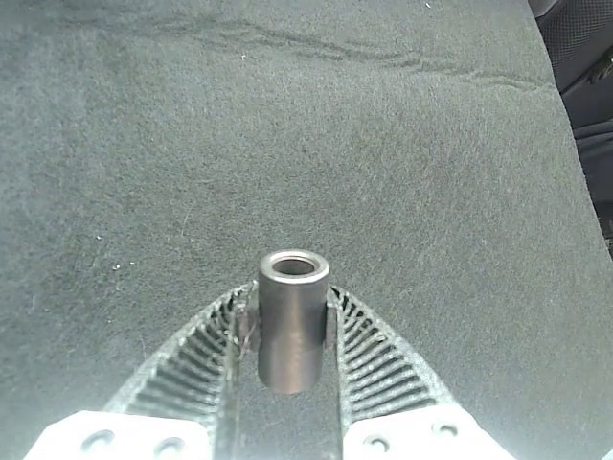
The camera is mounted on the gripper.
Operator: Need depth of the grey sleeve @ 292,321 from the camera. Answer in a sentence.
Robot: Along the camera's viewing axis, the grey sleeve @ 292,321 is 11.8cm out.
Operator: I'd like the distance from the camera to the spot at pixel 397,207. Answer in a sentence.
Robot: From where the picture was taken, the spot at pixel 397,207 is about 27.5cm away.
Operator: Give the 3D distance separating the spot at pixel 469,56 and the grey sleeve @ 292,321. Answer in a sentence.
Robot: Taking depth into account, the spot at pixel 469,56 and the grey sleeve @ 292,321 are 34.5cm apart.
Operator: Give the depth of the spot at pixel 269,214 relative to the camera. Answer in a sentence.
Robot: The depth of the spot at pixel 269,214 is 22.0cm.
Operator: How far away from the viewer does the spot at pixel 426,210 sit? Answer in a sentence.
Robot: The range from the camera to the spot at pixel 426,210 is 29.0cm.
